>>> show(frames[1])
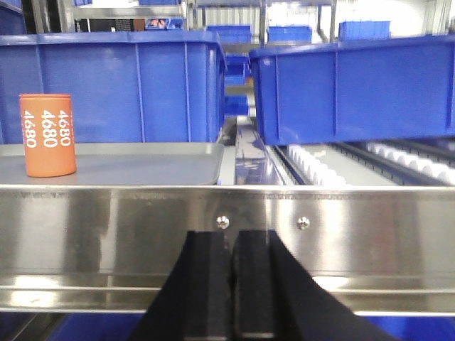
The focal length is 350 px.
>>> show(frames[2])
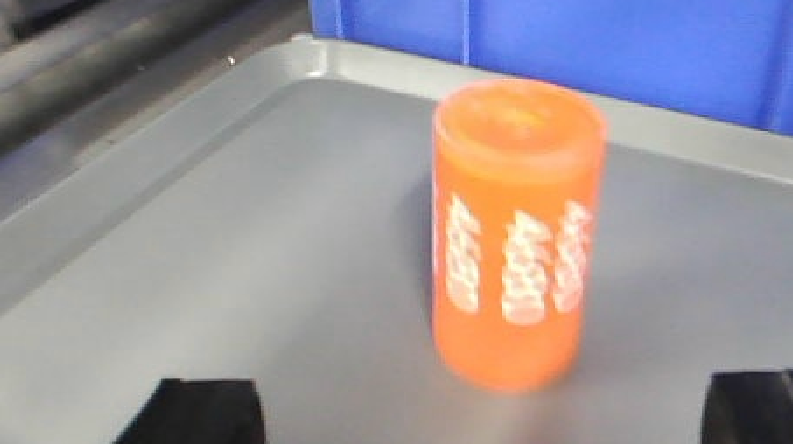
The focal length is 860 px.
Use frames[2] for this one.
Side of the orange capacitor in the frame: right.
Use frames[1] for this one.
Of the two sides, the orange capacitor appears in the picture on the left.
